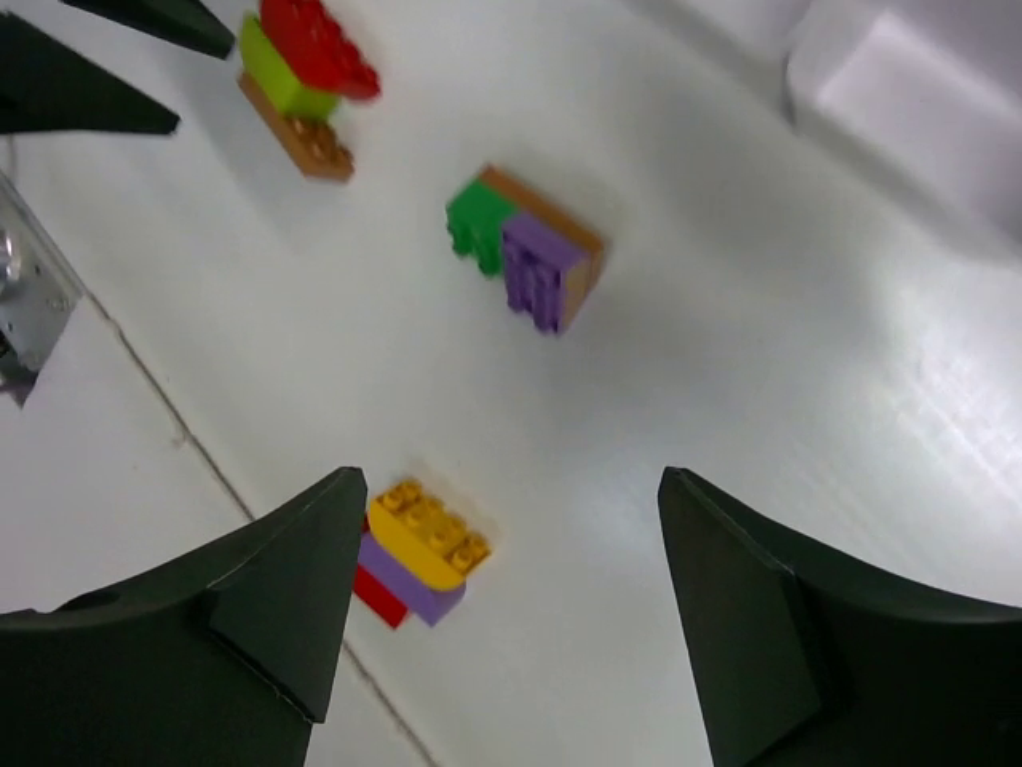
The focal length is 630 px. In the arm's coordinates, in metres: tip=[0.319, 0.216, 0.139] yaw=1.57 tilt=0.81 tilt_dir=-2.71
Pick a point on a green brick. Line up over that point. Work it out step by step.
Green brick: pixel (293, 99)
Where the gripper would land: (646, 395)
Offset right in the picture ≈ -0.166 m
Offset up in the picture ≈ 0.139 m
Picture right, in the arm's axes = (cos(yaw), sin(yaw)) = (cos(1.57), sin(1.57)) = (0.001, 1.000)
Picture up, in the arm's axes = (-sin(yaw), cos(yaw)) = (-1.000, 0.001)
Move = offset right * picture right + offset up * picture up = -0.166 * (0.001, 1.000) + 0.139 * (-1.000, 0.001) = (-0.139, -0.166) m
New position = tip + move = (0.319, 0.216) + (-0.139, -0.166) = (0.180, 0.050) m
Distance to move = sqrt((-0.139)^2 + (-0.166)^2) = 0.217 m
Lined up before moving (within 0.02 m)? 0.217 >= 0.02, so no
